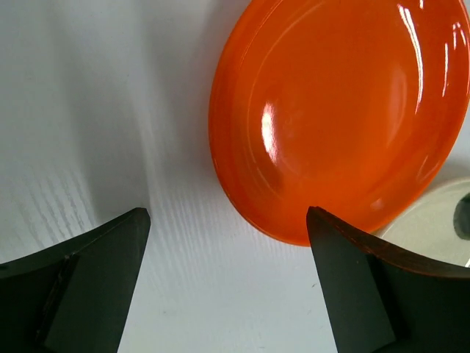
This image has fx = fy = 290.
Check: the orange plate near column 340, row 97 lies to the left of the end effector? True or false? False
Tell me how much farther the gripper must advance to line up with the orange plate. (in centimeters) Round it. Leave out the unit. 5
